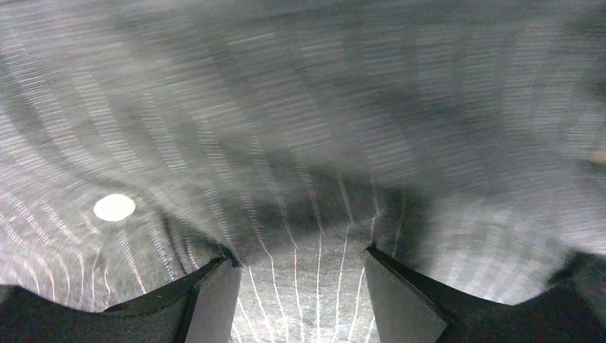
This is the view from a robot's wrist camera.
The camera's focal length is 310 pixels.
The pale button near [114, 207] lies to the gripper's left.
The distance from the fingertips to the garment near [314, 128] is 7 centimeters.
